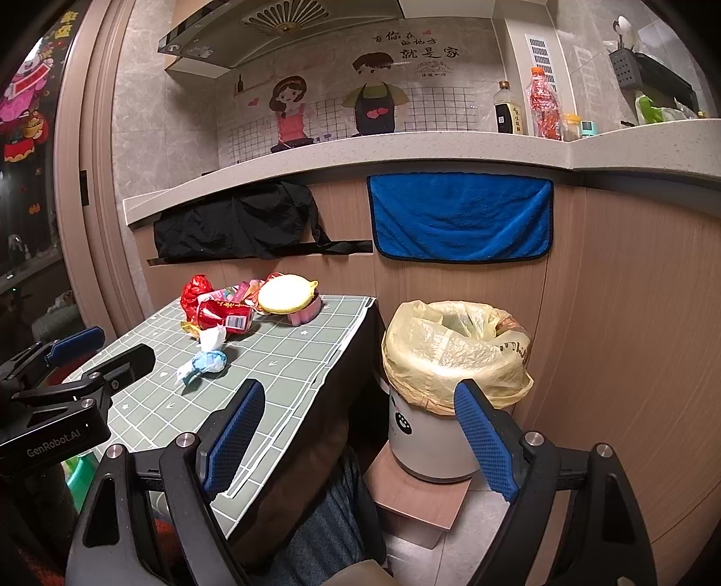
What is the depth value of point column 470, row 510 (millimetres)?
490 millimetres
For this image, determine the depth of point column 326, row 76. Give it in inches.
34.2 inches
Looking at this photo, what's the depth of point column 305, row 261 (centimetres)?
62.0 centimetres
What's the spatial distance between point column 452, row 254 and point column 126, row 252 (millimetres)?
1101 millimetres
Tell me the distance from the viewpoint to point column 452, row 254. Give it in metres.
0.504 metres
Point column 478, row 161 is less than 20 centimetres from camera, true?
no
